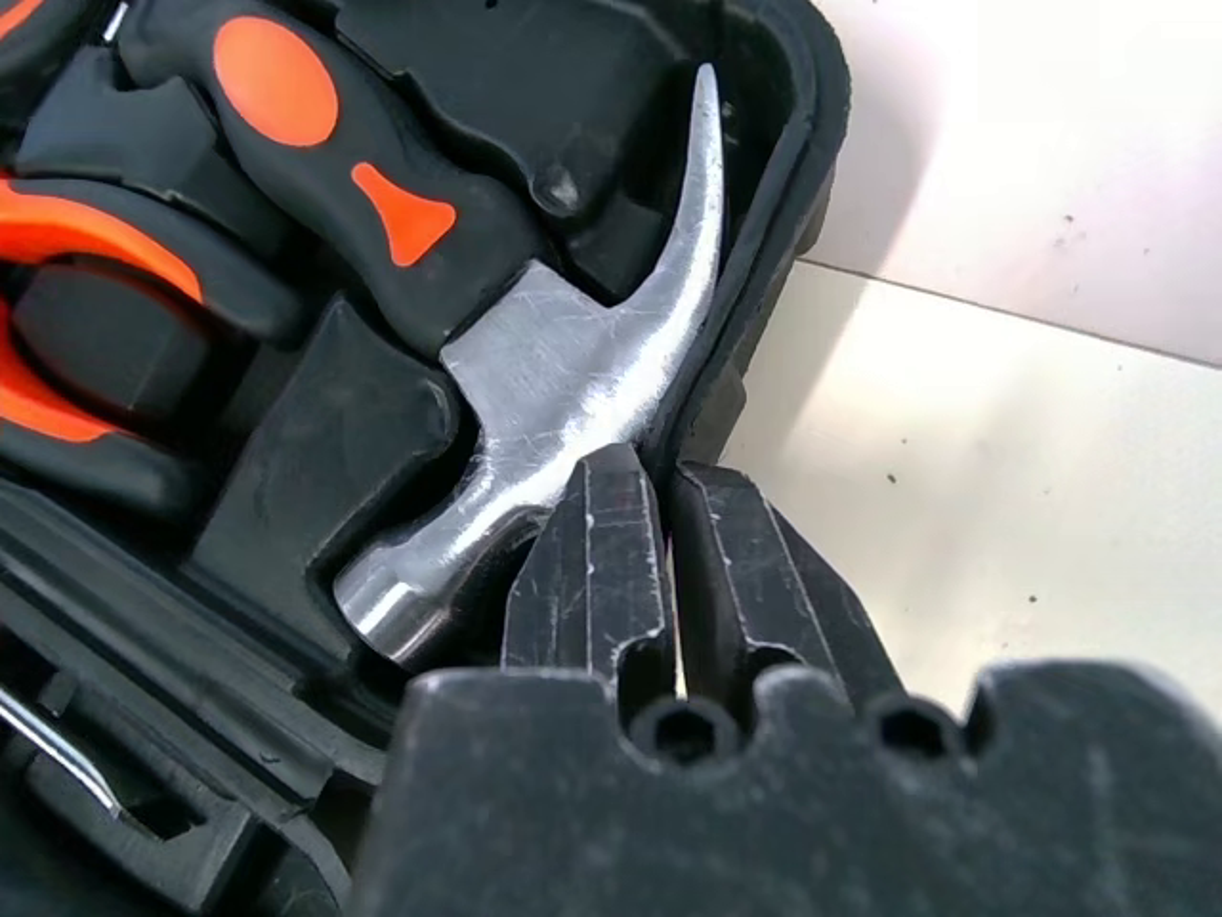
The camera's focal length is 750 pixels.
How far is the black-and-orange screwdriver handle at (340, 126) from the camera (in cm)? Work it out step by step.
True size ≈ 2.9 cm
Edge pixels: (271, 199), (381, 85)
Apparent size = √((381 - 271)² + (199 - 85)²) = 158 px
Depth = focal length · true size / apparent size = 750 · 2.9 / 158 = 13.8 cm
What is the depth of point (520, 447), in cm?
10.9
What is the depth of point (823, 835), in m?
0.043
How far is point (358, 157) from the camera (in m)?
0.131
